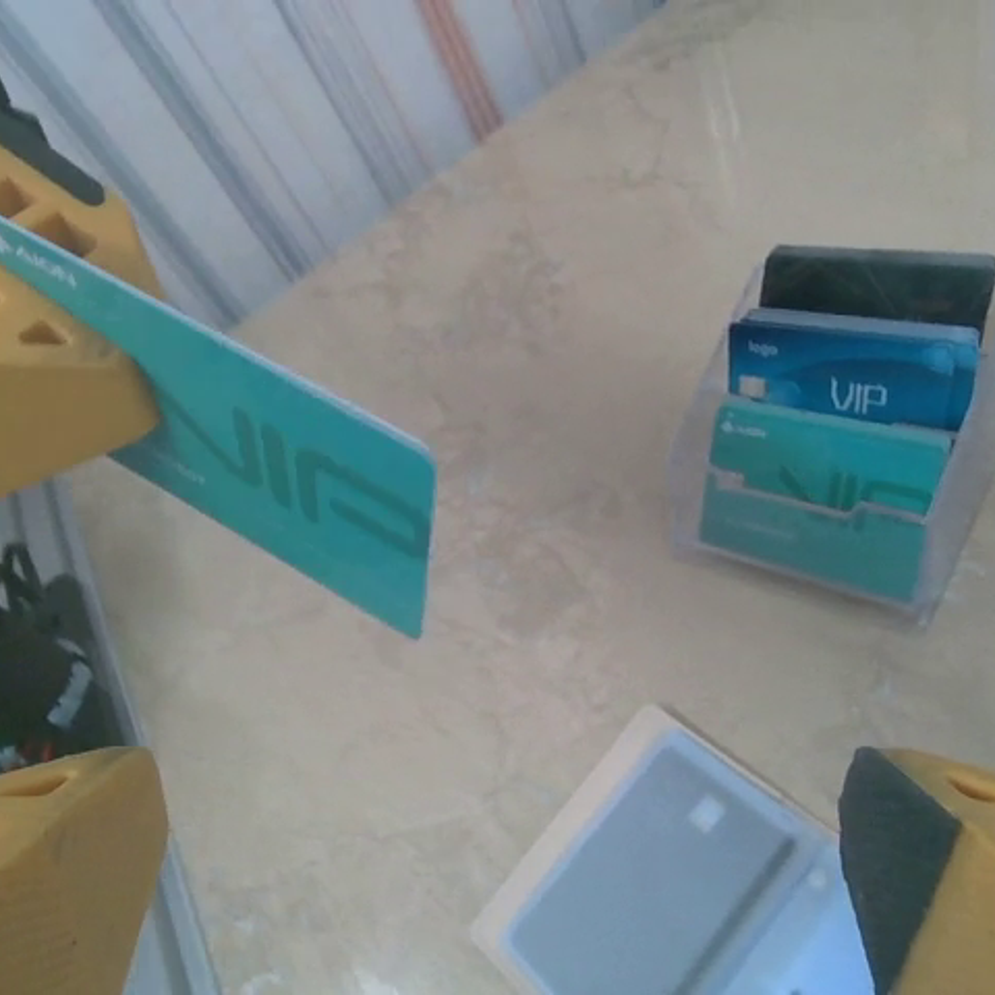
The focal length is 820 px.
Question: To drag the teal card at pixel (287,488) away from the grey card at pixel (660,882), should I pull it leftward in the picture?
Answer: Yes.

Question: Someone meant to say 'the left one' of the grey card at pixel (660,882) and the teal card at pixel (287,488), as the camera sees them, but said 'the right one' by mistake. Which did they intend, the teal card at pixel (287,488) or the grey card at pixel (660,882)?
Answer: The teal card.

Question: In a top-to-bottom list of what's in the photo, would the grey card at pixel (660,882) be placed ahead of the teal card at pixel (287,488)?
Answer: No.

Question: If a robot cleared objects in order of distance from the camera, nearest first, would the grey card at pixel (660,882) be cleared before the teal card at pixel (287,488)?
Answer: No.

